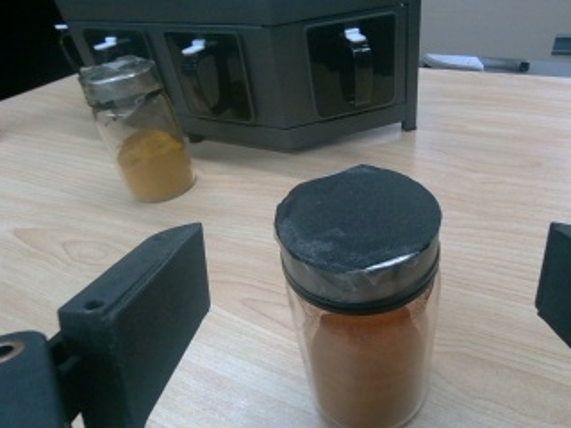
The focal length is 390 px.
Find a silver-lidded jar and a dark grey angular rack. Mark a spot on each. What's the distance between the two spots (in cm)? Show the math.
Silver-lidded jar: pixel (143, 129), depth ≈ 28.9 cm
Dark grey angular rack: pixel (256, 61), depth ≈ 32.5 cm
Gap in the image plane ≈ 10.0 cm
Depth gap = 32.5 − 28.9 = 3.6 cm
Total distance = √(gap in the image plane² + depth gap²) = √(10.0² + 3.6²) = 10.6 cm
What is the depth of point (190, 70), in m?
0.330
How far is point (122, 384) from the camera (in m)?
0.062
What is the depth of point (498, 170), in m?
0.331
